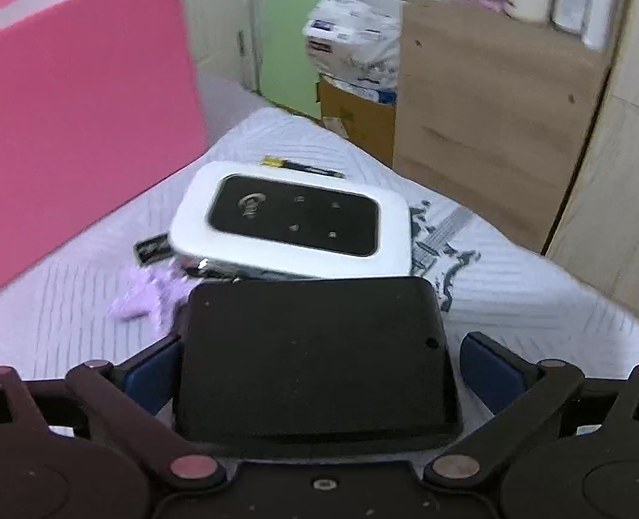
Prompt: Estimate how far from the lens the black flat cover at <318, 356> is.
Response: 0.121 meters.

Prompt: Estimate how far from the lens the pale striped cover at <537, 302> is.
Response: 0.178 meters.

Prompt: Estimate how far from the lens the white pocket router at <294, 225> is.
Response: 0.186 meters.

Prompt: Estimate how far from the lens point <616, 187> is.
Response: 0.705 meters.

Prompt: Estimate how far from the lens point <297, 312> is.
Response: 0.131 meters.

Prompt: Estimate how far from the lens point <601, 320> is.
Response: 0.168 meters.

